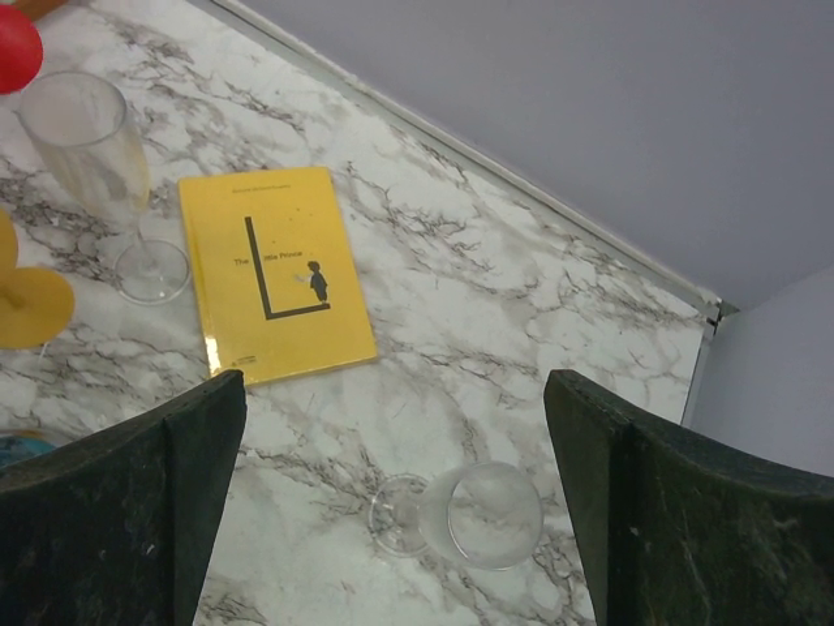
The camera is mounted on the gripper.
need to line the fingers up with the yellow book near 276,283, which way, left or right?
left

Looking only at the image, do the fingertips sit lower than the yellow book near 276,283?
yes

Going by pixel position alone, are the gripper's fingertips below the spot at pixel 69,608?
no

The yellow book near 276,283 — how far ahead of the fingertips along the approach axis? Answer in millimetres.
251

